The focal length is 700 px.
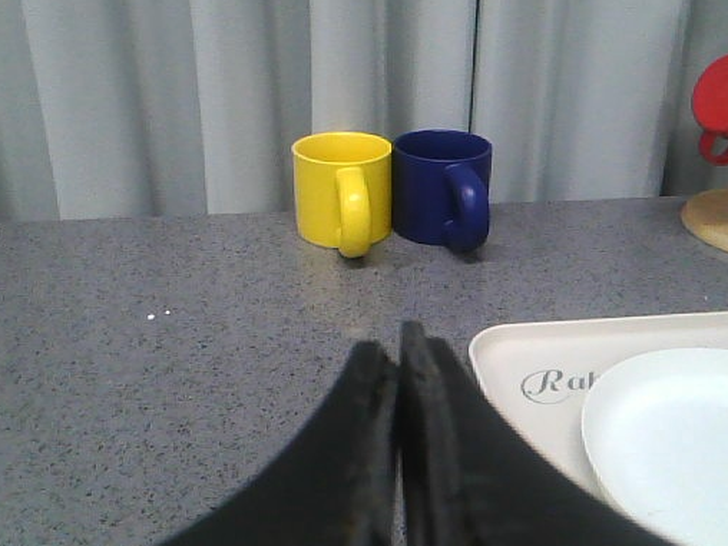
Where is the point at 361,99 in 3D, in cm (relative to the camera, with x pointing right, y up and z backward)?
(-0.2, 16.2, -64.9)

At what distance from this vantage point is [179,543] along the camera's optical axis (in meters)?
0.065

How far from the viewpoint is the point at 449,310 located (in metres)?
0.523

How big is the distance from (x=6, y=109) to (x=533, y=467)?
709 millimetres

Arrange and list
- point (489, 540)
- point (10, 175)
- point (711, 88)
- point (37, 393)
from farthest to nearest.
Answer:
point (10, 175) > point (711, 88) > point (37, 393) > point (489, 540)

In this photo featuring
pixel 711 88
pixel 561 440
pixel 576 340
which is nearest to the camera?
pixel 561 440

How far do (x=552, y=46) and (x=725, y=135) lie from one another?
0.179m

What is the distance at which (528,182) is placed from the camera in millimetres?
703

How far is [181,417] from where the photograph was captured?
0.424m

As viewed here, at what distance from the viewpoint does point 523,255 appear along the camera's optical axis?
1.961 ft

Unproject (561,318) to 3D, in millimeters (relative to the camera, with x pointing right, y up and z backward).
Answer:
(144, -33, -510)

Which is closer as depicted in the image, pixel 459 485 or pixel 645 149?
pixel 459 485

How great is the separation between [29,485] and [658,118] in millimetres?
599

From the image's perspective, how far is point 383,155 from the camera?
59.3cm

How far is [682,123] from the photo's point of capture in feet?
2.267

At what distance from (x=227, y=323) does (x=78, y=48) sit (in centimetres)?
29.1

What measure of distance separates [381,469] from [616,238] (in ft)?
1.919

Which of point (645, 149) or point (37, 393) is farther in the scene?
point (645, 149)

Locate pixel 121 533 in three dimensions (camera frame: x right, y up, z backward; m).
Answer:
(-0.115, -0.124, -0.353)

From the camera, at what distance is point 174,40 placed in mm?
637

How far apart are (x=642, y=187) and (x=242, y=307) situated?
42.6 centimetres

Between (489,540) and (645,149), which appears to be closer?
(489,540)

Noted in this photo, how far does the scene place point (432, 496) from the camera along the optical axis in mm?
88
